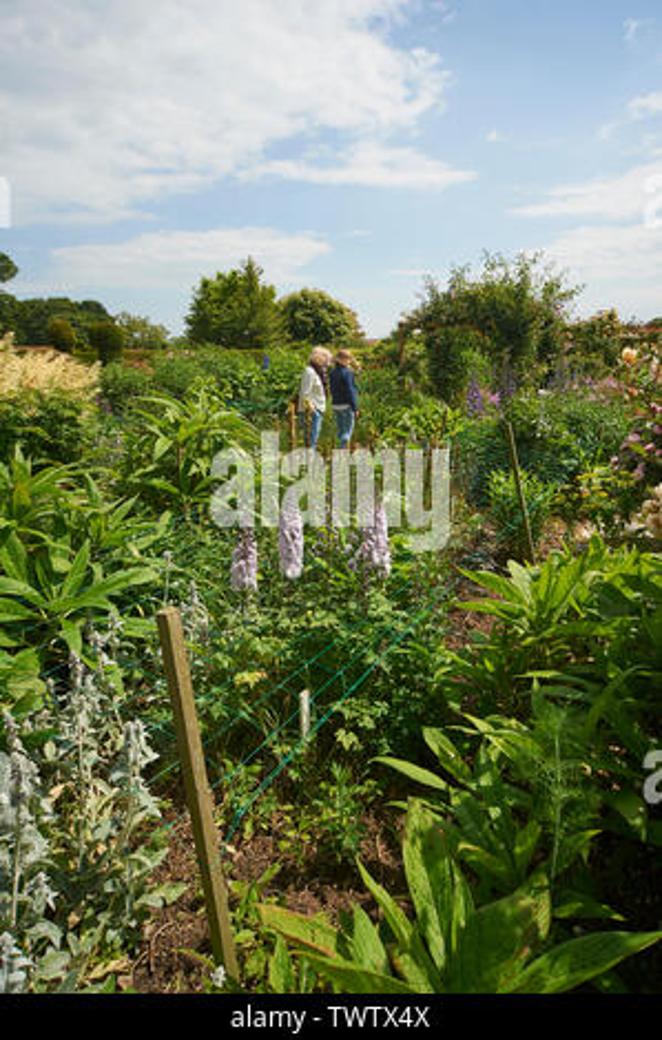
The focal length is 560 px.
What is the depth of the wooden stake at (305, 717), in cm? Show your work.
Opposite edges: (305, 689), (304, 740)
Real size: about 19.7 cm
Size in pixels = sqrt((305 - 304)^2 + (740 - 689)^2) = 51 px
Distance from the camera = focal length * real size / size in pixels = 560 * 19.7 / 51 = 216.3 cm
